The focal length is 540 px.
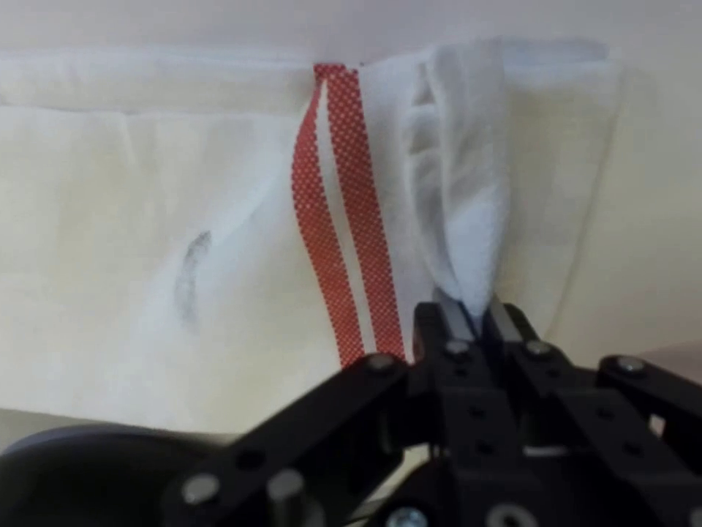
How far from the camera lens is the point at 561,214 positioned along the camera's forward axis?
0.200 meters

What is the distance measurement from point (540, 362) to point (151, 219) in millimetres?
155

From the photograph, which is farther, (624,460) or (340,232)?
(340,232)

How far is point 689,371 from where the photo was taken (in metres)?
0.260

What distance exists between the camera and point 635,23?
156 mm

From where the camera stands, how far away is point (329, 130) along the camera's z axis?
0.173 metres

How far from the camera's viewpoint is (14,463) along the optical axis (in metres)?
0.304

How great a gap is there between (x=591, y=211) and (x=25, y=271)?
0.236 meters

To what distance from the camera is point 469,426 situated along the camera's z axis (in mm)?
93

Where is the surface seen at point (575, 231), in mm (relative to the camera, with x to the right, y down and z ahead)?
(87, -12, 205)

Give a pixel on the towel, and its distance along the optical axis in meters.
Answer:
[80, 257], 0.227 meters

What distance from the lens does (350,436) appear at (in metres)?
0.102

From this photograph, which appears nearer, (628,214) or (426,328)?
(426,328)

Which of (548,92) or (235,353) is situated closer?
(548,92)

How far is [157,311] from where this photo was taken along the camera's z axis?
244 millimetres

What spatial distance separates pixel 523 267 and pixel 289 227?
0.314 feet

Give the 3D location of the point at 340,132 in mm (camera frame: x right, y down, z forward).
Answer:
(-3, -42, 173)

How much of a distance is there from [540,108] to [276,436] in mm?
135
